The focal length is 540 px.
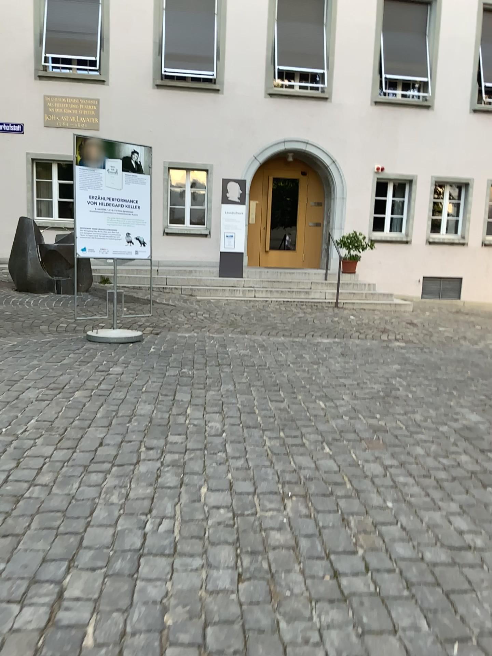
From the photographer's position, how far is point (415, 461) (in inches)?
129

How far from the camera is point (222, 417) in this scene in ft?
12.2

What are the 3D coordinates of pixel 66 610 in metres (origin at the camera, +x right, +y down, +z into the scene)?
(-0.58, 0.93, 1.76)

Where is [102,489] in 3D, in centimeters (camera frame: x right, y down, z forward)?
(-67, 79, 256)

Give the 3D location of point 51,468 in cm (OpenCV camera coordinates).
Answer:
(-98, 75, 275)

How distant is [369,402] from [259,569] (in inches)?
102

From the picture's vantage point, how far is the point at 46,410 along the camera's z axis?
3590 mm

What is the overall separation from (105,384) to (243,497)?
1.98 metres

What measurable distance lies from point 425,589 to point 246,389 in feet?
8.30

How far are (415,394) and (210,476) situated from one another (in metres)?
2.67

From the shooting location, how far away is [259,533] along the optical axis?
231 centimetres

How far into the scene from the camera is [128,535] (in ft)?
7.19

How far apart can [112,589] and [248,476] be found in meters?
1.08

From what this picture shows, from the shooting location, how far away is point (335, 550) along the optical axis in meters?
2.22

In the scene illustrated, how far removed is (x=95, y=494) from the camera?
2.51m

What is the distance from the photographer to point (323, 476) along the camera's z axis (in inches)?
115

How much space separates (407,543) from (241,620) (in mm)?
912

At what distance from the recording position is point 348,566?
2.13 m
